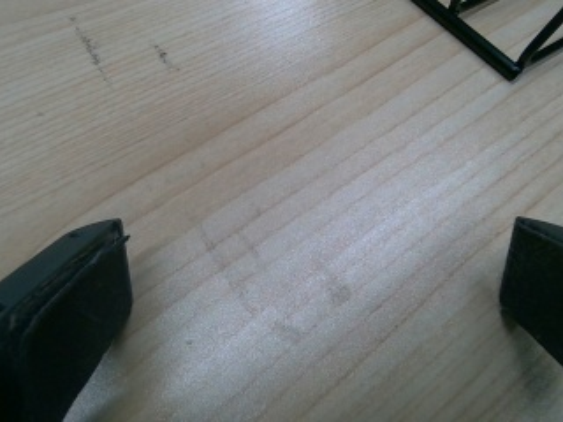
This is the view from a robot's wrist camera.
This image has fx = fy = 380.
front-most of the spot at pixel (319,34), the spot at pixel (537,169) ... the spot at pixel (537,169)
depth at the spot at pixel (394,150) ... 11.9 centimetres
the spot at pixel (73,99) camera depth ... 12.9 centimetres
